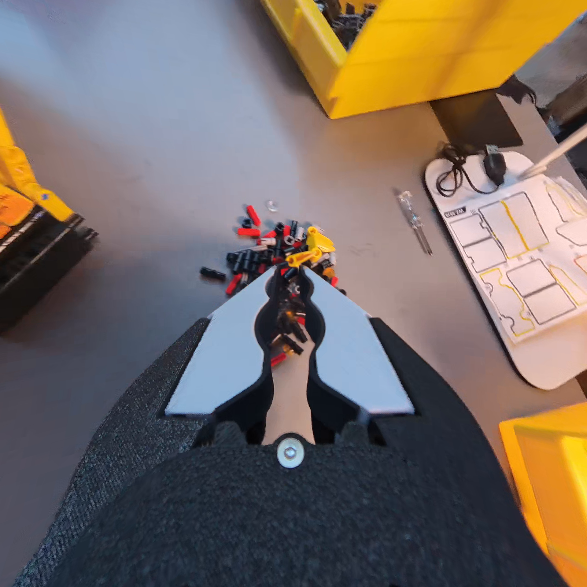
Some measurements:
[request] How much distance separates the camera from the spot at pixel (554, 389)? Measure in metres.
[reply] 0.206 m.
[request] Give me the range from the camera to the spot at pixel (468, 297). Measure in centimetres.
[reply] 21.2 cm.
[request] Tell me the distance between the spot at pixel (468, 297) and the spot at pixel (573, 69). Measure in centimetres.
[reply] 323.3 cm.
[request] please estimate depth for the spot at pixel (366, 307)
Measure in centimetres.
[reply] 18.6 cm.
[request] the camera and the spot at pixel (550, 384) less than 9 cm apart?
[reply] No.
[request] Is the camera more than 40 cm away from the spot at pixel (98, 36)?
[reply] No.
